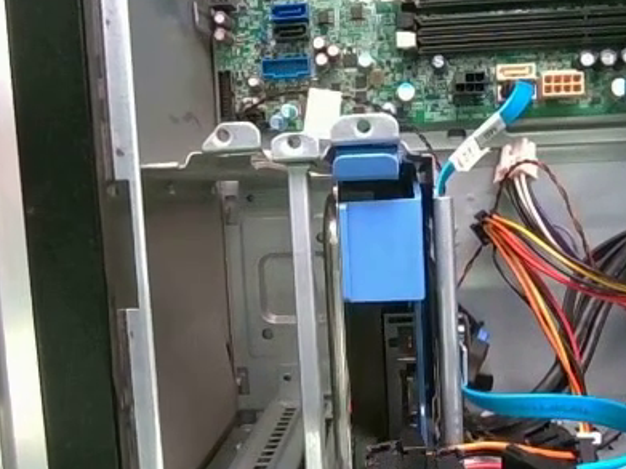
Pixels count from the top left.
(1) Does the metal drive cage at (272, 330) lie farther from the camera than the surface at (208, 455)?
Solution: Yes.
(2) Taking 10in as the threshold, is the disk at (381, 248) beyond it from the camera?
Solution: No.
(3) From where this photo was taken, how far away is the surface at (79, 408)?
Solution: 0.161m.
